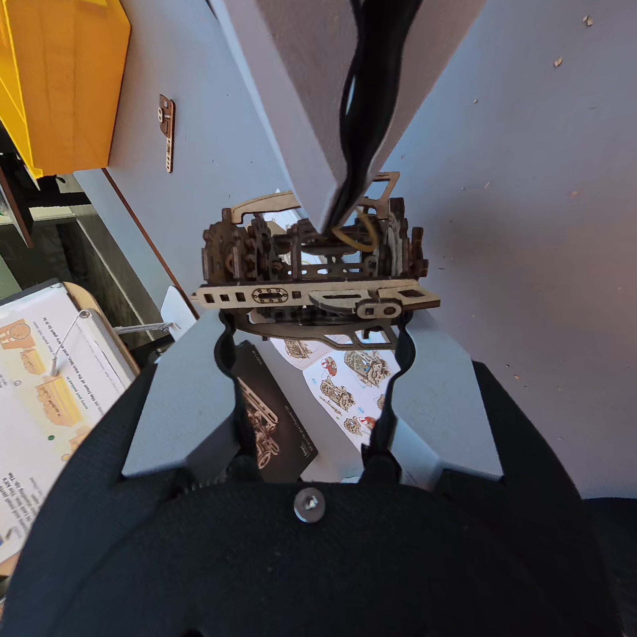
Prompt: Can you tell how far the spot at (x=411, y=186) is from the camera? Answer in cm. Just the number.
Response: 17.5

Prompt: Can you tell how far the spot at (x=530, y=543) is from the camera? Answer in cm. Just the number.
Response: 4.8

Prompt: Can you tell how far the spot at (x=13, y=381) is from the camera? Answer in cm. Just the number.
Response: 35.8

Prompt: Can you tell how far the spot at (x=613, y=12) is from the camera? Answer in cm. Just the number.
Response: 10.5

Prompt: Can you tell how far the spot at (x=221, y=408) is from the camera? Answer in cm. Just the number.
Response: 7.3

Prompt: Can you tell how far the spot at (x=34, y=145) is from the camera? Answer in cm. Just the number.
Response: 35.8

